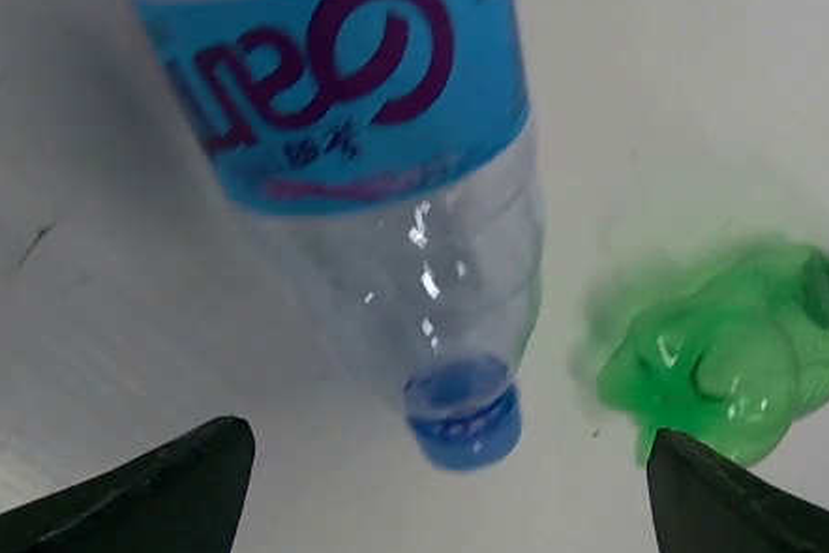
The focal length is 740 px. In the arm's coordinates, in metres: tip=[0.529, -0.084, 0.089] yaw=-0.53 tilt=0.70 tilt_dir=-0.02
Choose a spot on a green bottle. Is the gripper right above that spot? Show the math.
Green bottle: pixel (739, 360)
Spot straight below the gripper: (304, 310)
Offset right in the picture ≈ 0.110 m
Offset up in the picture ≈ -0.026 m
Picture right, in the arm's axes = (cos(yaw), sin(yaw)) = (cos(-0.53), sin(-0.53)) = (0.863, -0.506)
Picture up, in the arm's axes = (-sin(yaw), cos(yaw)) = (0.506, 0.863)
Move = offset right × picture right + offset up × picture up = 0.110 × (0.863, -0.506) + (-0.026) × (0.506, 0.863) = (0.082, -0.078) m
Target = tip + move = (0.529, -0.084) + (0.082, -0.078) = (0.611, -0.162) m
Distance to move = √(0.082² + (-0.078)²) = 0.113 m
Lined up (within 0.02 m)? 0.113 ≥ 0.02, so no
